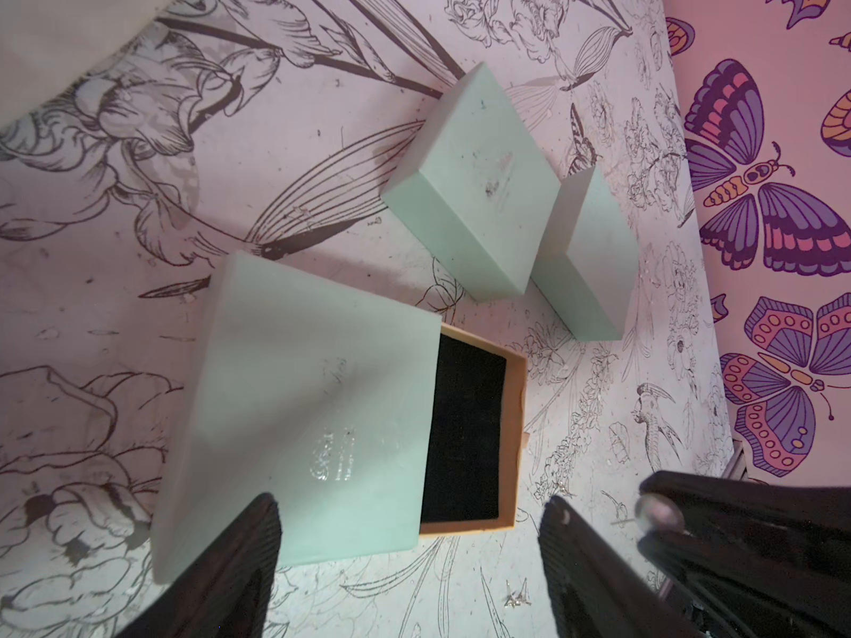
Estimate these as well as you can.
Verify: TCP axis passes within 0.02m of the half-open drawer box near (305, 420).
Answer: No.
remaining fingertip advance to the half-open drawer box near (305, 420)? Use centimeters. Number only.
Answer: 3.2
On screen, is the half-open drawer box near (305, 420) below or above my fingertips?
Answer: Above.
